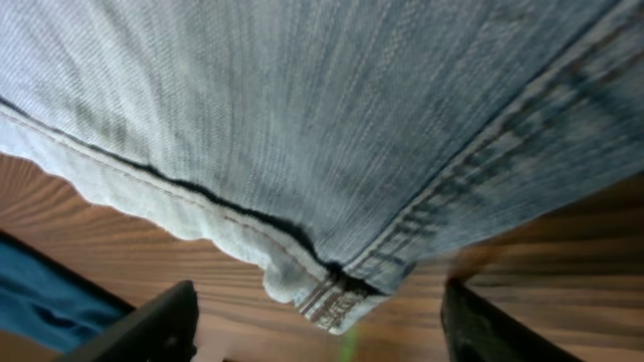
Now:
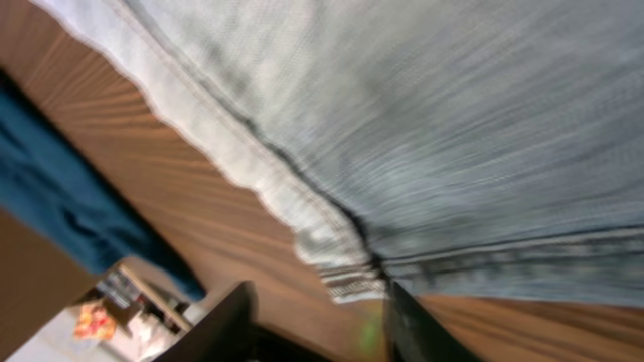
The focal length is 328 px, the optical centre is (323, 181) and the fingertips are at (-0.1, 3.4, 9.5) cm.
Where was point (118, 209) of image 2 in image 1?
[83, 293]
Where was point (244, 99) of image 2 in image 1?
[129, 145]
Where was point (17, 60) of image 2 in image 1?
out of view
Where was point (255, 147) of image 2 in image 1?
[167, 189]
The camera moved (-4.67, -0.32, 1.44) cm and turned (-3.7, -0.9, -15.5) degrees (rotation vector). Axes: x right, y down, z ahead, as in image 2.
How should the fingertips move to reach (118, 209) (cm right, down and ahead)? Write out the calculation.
In image 1: (83, 293)
Lens distortion: small
With the camera's turn undone = (83, 293) rotated by (3.7, 0.9, 15.5) degrees = (76, 204)
Parallax in x = 76 - 118 = -42 px
Pixels from centre = 76 - 323 = -247 px
Depth = (focal length × move right - pixels from centre × move ahead) / parallax = (328 × (-4.67) - (-247) × 1.44) / (-42) = (-1531.76 - (-355.68)) / (-42) = -1176.08 / (-42) = 28.0 cm
Right of the camera ≈ -17.7 cm
Down from the camera ≈ 2.4 cm
Offset = (right, down, depth) - fingertips = (-17.7, 2.4, 28.0) - (-0.1, 3.4, 9.5) = (-17.6, -1.0, 18.5) cm
If I closed now, would that point be between the fingertips? no
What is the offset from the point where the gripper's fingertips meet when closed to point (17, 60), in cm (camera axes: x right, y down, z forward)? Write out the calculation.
In image 1: out of view, so can't triangulate
Estimated depth ≈ 20.7 cm
Right of the camera ≈ -19.5 cm
Down from the camera ≈ -7.7 cm
Offset = (right, down, depth) - fingertips = (-19.5, -7.7, 20.7) - (-0.1, 3.4, 9.5) = (-19.4, -11.1, 11.2) cm
If I closed now, would that point be between the fingertips? no
